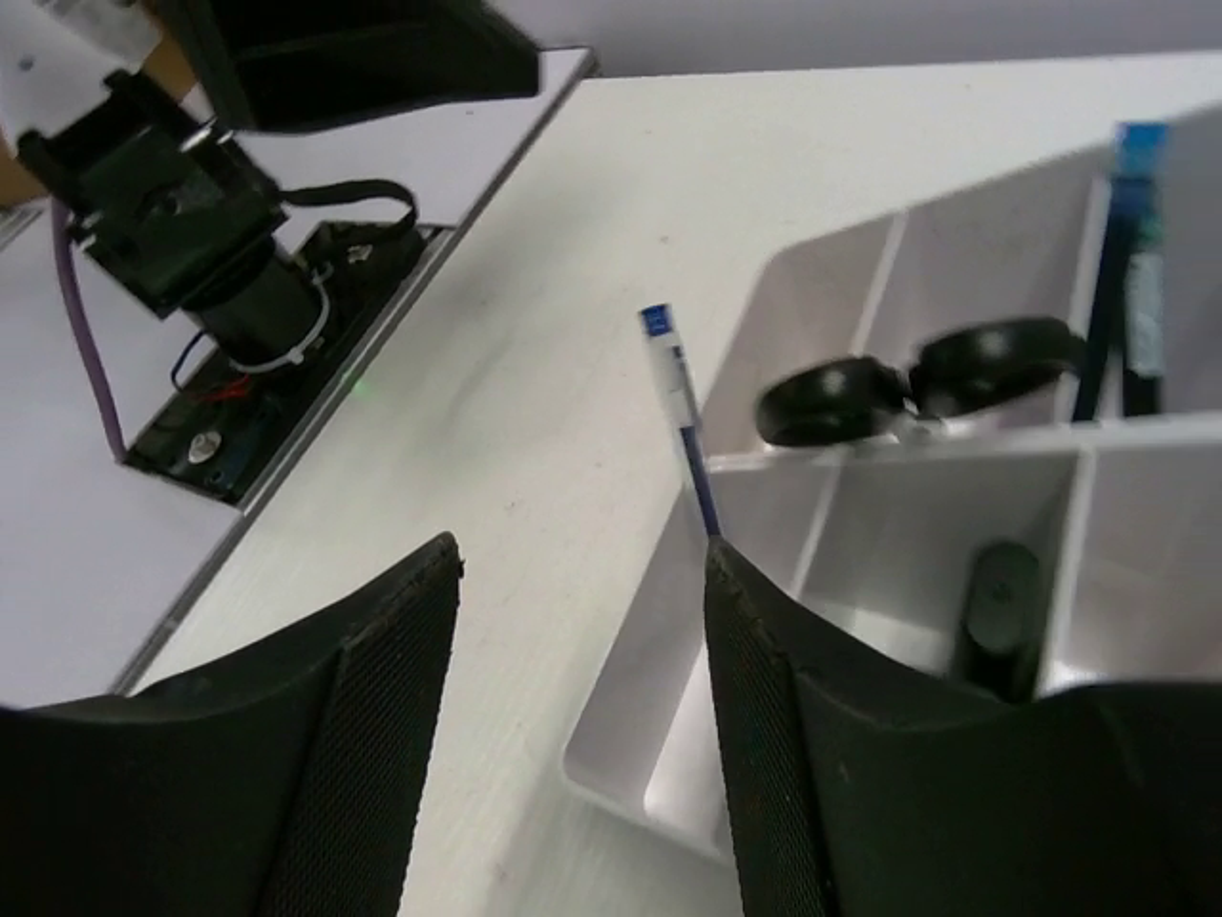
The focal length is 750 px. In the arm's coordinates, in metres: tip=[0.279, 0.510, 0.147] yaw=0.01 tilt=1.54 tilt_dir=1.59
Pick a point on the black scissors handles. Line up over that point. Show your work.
Black scissors handles: at (917, 383)
Going straight down, the gripper lands at: (693, 745)
Error right in the picture ≈ 0.069 m
Error up in the picture ≈ 0.023 m
Picture right, in the arm's axes = (cos(yaw), sin(yaw)) = (cos(0.01), sin(0.01)) = (1.000, 0.010)
Picture up, in the arm's axes = (-sin(yaw), cos(yaw)) = (-0.010, 1.000)
Move = error right × picture right + error up × picture up = 0.069 × (1.000, 0.010) + 0.023 × (-0.010, 1.000) = (0.069, 0.024) m
New position = tip + move = (0.279, 0.510) + (0.069, 0.024) = (0.348, 0.534) m
Length of the move = √(0.069² + 0.024²) = 0.073 m
Lined up to begin with (within 0.02 m)? 0.073 ≥ 0.02, so no
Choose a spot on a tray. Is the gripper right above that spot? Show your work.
Tray: at (650, 669)
Going straight down, the gripper lands at: (693, 745)
Error right in the picture ≈ -0.006 m
Error up in the picture ≈ 0.011 m
Picture right, in the arm's axes = (cos(yaw), sin(yaw)) = (cos(0.01), sin(0.01)) = (1.000, 0.010)
Picture up, in the arm's axes = (-sin(yaw), cos(yaw)) = (-0.010, 1.000)
Move = error right × picture right + error up × picture up = -0.006 × (1.000, 0.010) + 0.011 × (-0.010, 1.000) = (-0.006, 0.011) m
New position = tip + move = (0.279, 0.510) + (-0.006, 0.011) = (0.273, 0.521) m
Length of the move = √((-0.006)² + 0.011²) = 0.013 m
Lined up (within 0.02 m)? 0.013 < 0.02, so yes
